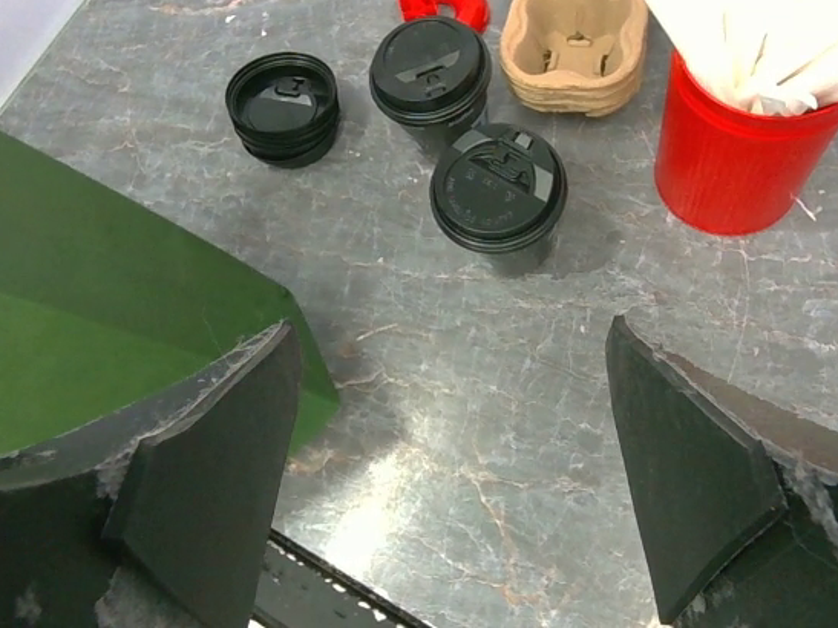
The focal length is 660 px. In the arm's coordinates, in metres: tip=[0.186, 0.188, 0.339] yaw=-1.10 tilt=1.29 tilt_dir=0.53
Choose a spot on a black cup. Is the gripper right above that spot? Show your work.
Black cup: at (501, 175)
Spot straight below the gripper: (554, 472)
Offset right in the image: about -0.017 m
Offset up in the image: about 0.175 m
Image right, in the arm's axes = (cos(yaw), sin(yaw)) = (cos(-1.10), sin(-1.10)) = (0.454, -0.891)
Image up, in the arm's axes = (-sin(yaw), cos(yaw)) = (0.891, 0.454)
Move = offset right * image right + offset up * image up = -0.017 * (0.454, -0.891) + 0.175 * (0.891, 0.454) = (0.148, 0.095) m
New position = tip + move = (0.186, 0.188) + (0.148, 0.095) = (0.334, 0.283) m
Length of the move = sqrt(0.148^2 + 0.095^2) = 0.176 m
Lined up (within 0.02 m)? 0.176 >= 0.02, so no
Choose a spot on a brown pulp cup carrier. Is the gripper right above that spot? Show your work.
Brown pulp cup carrier: at (573, 45)
Spot straight below the gripper: (554, 472)
Offset right in the image: about 0.037 m
Offset up in the image: about 0.328 m
Image right, in the arm's axes = (cos(yaw), sin(yaw)) = (cos(-1.10), sin(-1.10)) = (0.454, -0.891)
Image up, in the arm's axes = (-sin(yaw), cos(yaw)) = (0.891, 0.454)
Move = offset right * image right + offset up * image up = 0.037 * (0.454, -0.891) + 0.328 * (0.891, 0.454) = (0.309, 0.116) m
New position = tip + move = (0.186, 0.188) + (0.309, 0.116) = (0.495, 0.304) m
Length of the move = sqrt(0.309^2 + 0.116^2) = 0.330 m
Lined up (within 0.02 m)? 0.330 >= 0.02, so no
